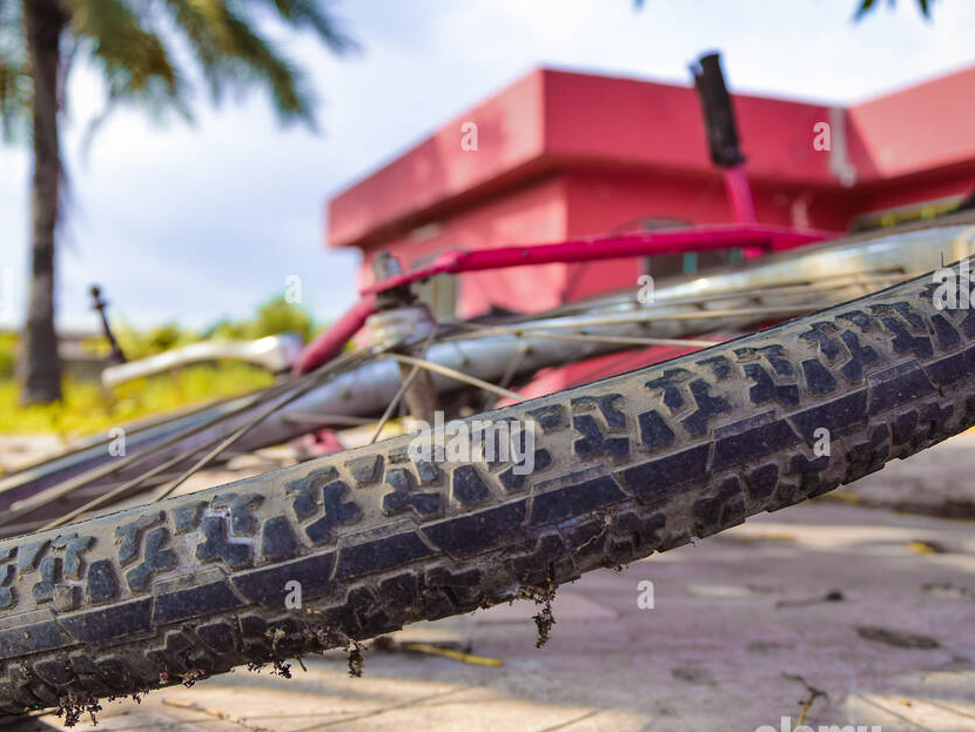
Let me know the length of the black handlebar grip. In real life, the black handlebar grip is about 104 millimeters long.
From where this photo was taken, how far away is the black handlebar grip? From the lens, the black handlebar grip is about 989 millimeters away.
